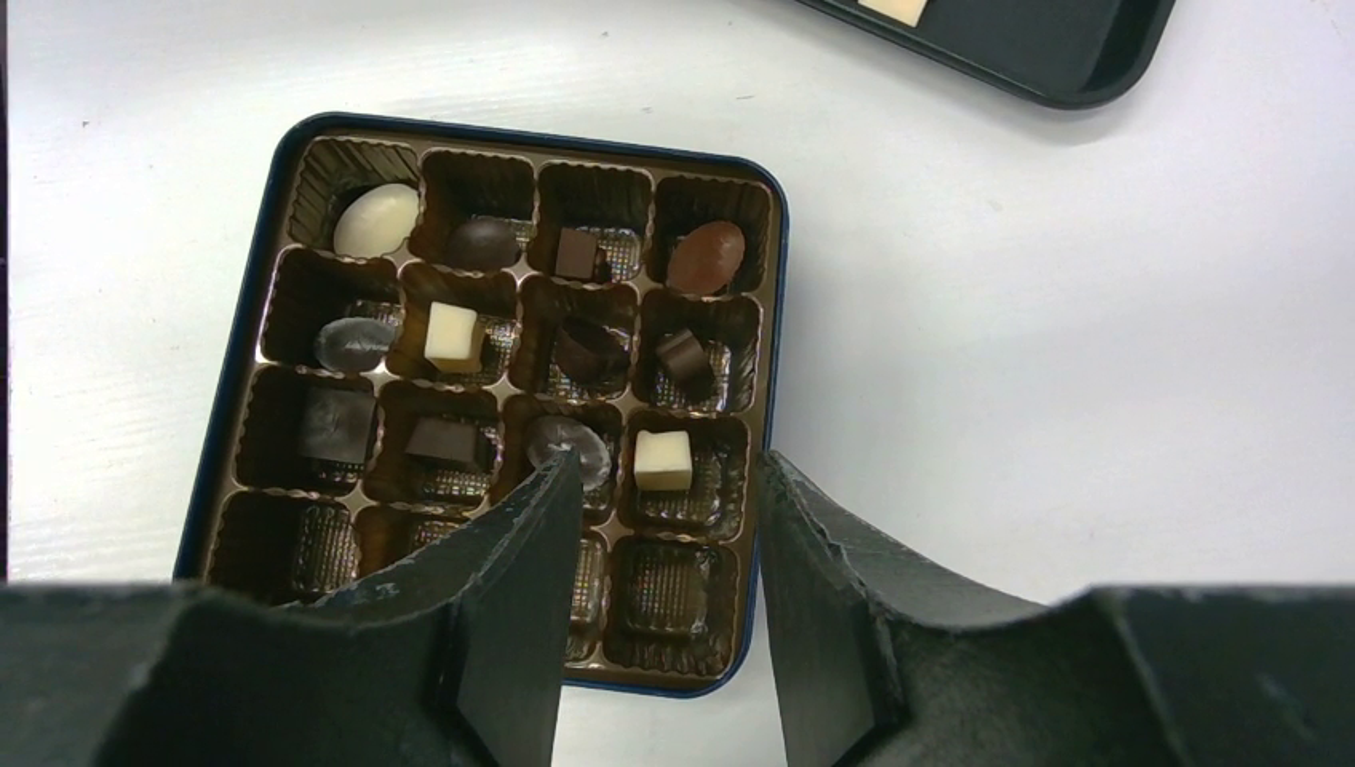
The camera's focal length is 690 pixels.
Placing a thin print of this photo face up on a lightbox and looking down, which side would the brown gridded liner appear on: right or left?
(A) right
(B) left
B
If you cropped rows off the bottom of the photo one at a time, which of the brown gridded liner or the cream square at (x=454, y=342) would disappear first?
(A) the brown gridded liner
(B) the cream square
A
Sweeping a ruler's edge bottom-to-top across the picture, which object does it meet first, the cream square or the brown gridded liner?
(A) the brown gridded liner
(B) the cream square
A
